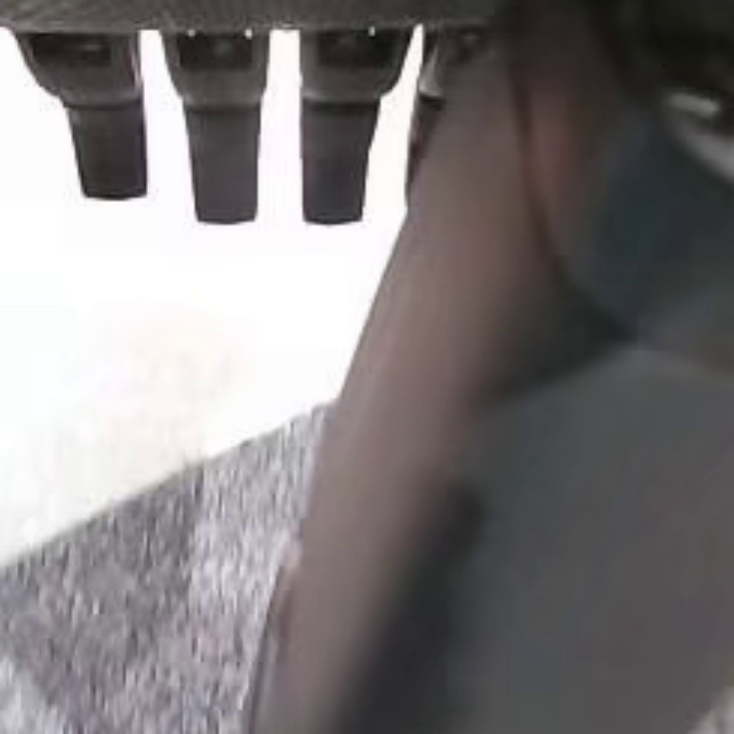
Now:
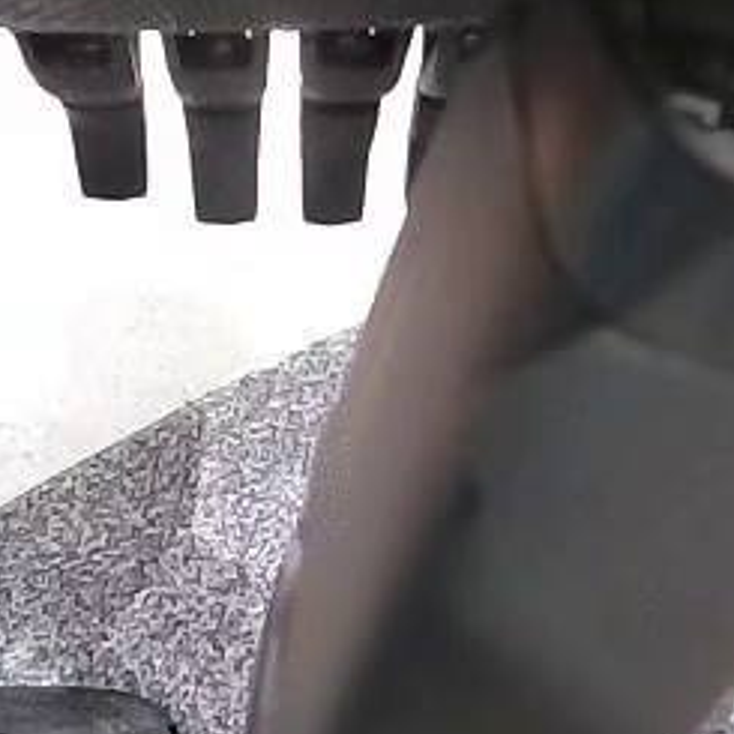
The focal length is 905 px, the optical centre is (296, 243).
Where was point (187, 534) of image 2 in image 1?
[182, 604]
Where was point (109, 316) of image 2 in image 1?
[106, 373]
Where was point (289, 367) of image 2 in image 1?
[290, 430]
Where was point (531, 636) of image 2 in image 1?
on the gripper
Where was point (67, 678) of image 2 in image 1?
out of view
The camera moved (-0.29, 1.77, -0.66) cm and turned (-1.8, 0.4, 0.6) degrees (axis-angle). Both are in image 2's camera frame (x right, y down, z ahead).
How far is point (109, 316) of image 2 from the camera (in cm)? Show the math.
Same point in image 1: (106, 373)
Lens distortion: small
Without the rotation = (106, 373) rotated by (1.8, -0.4, -0.6) degrees = (101, 346)
Shift in y = 346 - 316 = 30 px
Pixels from centre = 346 - 243 = 103 px
Depth = (focal length * move down - pixels from centre * move ahead) / shift = (905 * 1.77 - 103 * (-0.66)) / 30 = (1601.85 - (-67.98)) / 30 = 1669.83 / 30 = 55.7 cm
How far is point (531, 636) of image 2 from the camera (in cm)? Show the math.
Same point in image 1: it moves with the camera, so can't triangulate
Depth by eye: about 7.8 cm
